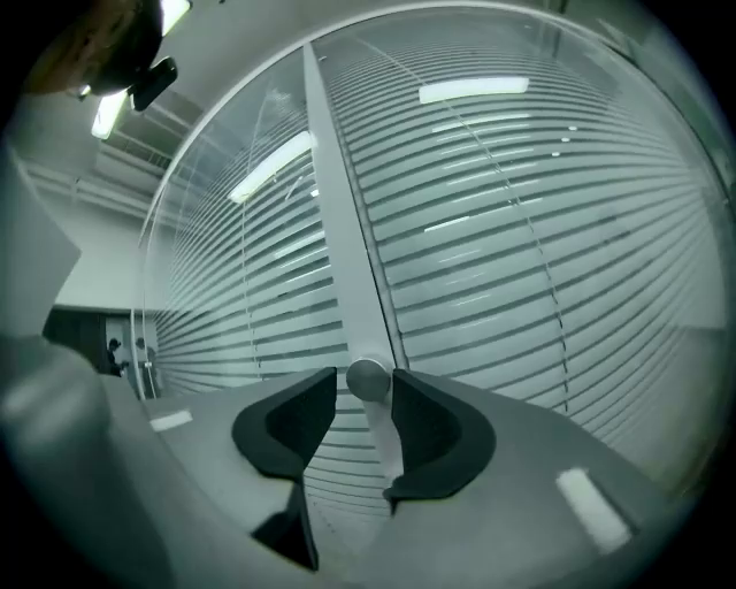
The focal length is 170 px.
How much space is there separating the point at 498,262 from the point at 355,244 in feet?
0.37

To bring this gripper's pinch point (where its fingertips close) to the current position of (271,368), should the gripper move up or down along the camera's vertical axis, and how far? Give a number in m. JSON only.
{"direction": "down", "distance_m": 0.046}

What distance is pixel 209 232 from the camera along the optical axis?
277mm

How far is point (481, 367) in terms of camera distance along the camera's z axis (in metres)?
0.12

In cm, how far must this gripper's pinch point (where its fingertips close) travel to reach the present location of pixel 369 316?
3.8

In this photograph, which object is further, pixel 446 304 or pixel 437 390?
pixel 446 304

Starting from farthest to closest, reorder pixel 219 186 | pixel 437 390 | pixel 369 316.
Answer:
pixel 219 186 > pixel 369 316 > pixel 437 390

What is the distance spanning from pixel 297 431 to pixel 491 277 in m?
0.16

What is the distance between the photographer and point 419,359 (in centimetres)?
13.4

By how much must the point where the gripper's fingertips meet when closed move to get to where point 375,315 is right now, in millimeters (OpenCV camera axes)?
(12, -36, 10)

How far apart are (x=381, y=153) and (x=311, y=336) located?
21.1 centimetres

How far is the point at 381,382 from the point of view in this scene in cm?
10.1

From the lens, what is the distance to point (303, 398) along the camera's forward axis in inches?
2.61

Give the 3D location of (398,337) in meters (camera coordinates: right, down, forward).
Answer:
(0.026, 0.039, 0.141)

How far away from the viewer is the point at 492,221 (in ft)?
0.39

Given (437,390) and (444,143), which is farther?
(444,143)

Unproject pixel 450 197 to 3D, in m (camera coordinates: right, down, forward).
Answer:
(0.073, -0.082, 0.134)

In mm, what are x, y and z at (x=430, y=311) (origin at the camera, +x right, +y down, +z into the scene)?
(50, 16, 134)

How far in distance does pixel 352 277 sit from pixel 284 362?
0.472 ft

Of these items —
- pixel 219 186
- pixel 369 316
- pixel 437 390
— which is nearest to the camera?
pixel 437 390

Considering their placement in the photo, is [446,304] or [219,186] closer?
[446,304]

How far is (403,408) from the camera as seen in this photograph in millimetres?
82

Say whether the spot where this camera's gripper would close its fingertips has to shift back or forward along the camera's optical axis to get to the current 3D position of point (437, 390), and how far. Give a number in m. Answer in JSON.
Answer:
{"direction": "back", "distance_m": 0.038}

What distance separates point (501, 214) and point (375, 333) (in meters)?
0.14

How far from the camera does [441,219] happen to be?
0.13 m

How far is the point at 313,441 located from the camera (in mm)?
71

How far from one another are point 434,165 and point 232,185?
36.4cm
